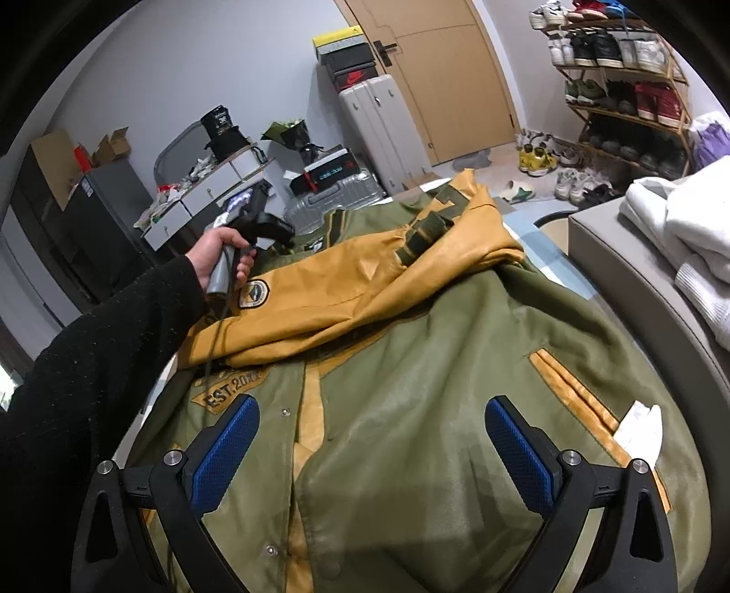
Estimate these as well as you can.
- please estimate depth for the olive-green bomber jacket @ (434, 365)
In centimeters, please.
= 20.7
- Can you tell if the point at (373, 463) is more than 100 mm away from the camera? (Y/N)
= Y
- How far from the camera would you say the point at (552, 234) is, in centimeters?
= 50.6
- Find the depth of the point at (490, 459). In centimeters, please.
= 13.7
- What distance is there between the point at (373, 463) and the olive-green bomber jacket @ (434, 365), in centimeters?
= 8.5
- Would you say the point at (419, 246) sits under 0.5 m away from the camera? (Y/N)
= Y
